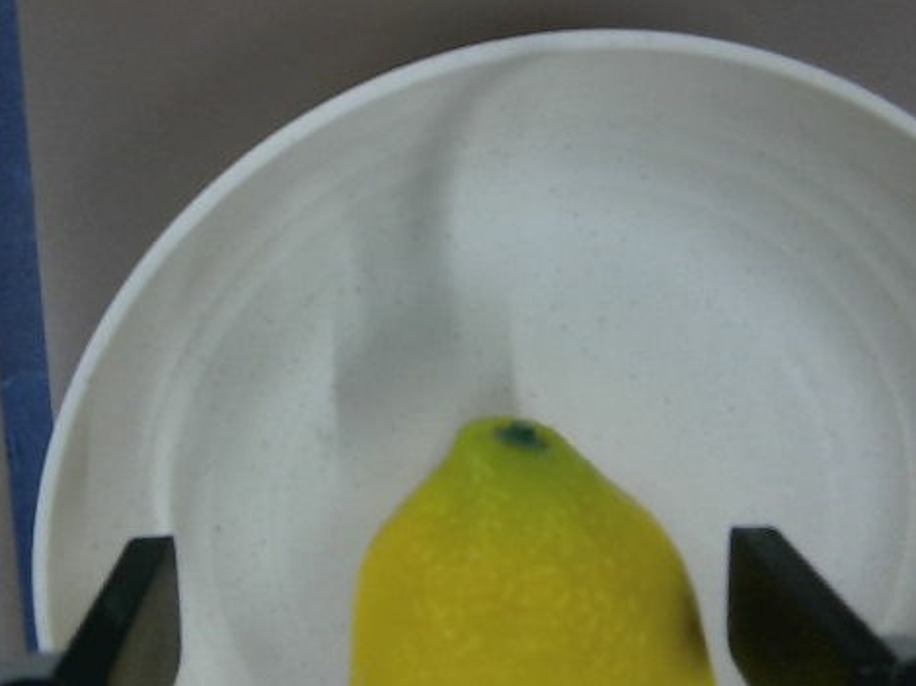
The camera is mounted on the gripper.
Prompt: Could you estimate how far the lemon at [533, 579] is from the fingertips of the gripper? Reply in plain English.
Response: It measures 3.1 cm.

